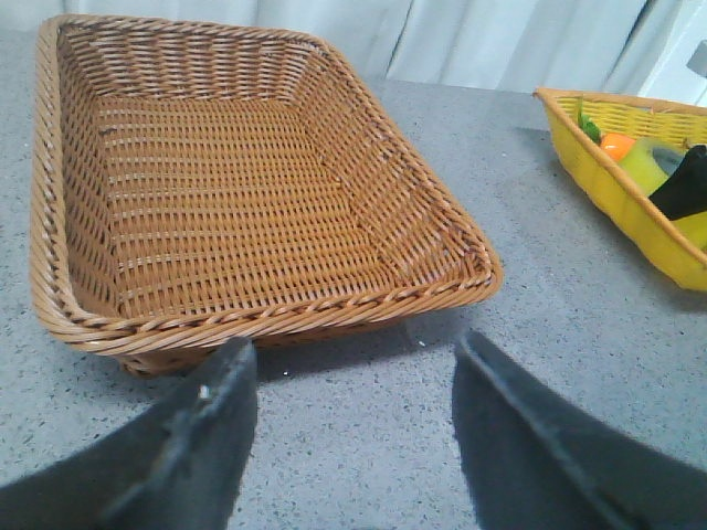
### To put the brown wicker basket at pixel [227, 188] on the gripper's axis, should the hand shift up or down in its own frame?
Down.

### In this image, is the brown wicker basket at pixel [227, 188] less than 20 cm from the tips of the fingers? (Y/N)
N.

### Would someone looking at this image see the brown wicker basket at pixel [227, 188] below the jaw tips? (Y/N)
N.

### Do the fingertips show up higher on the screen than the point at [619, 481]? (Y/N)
Y.

